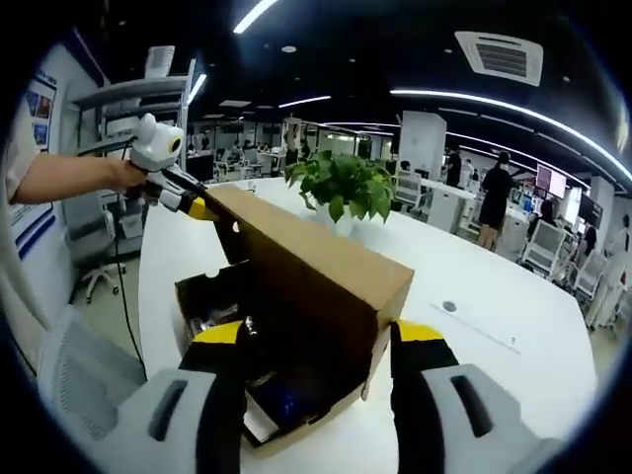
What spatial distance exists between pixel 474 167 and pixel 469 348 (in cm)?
607.1

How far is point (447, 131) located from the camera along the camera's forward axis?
184.09 inches

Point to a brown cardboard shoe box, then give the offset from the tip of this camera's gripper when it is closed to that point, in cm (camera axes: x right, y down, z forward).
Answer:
(202, 288), offset (-21.5, 4.4, 19.7)

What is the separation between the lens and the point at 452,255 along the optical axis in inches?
26.19

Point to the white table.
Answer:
(494, 286)

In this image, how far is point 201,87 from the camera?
3.70 m

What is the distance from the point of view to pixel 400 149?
5.09 m

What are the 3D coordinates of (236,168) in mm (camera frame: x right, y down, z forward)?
(-2256, -1834, 5357)

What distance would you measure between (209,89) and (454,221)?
20.414 ft

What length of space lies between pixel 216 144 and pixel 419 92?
592.4 centimetres

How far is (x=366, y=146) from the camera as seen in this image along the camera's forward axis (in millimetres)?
5437

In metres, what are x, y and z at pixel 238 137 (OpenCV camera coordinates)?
(-2.542, -3.115, 5.924)

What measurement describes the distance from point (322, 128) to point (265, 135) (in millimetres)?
1935

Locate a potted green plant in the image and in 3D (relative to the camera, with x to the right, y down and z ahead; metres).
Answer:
(341, 188), at (0.073, -0.136, 0.609)

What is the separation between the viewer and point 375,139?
5.64m

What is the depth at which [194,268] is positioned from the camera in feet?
1.56

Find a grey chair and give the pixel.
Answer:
(79, 380)

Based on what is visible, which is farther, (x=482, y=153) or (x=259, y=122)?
(x=259, y=122)

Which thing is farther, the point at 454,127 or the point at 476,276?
the point at 454,127

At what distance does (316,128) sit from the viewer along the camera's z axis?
18.685 ft
